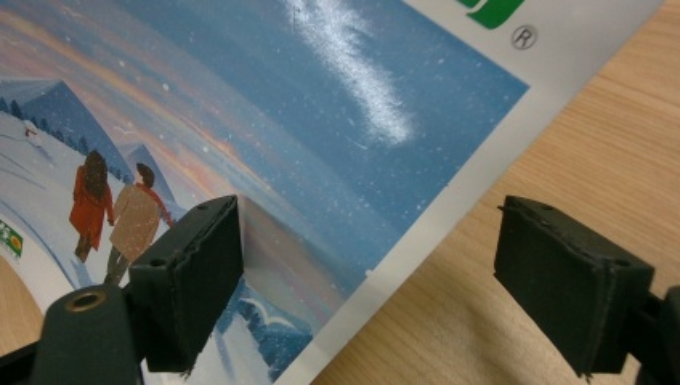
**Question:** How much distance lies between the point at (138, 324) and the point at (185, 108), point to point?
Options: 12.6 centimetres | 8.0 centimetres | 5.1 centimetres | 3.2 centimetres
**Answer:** 8.0 centimetres

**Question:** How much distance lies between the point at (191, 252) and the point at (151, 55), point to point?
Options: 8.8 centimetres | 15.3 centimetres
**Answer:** 8.8 centimetres

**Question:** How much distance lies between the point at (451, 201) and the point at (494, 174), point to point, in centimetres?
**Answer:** 1.3 centimetres.

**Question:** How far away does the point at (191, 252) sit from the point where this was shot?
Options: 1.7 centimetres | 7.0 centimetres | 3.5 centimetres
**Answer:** 7.0 centimetres

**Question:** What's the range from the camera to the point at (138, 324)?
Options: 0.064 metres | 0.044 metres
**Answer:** 0.064 metres

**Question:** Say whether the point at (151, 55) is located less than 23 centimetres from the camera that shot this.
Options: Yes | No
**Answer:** Yes

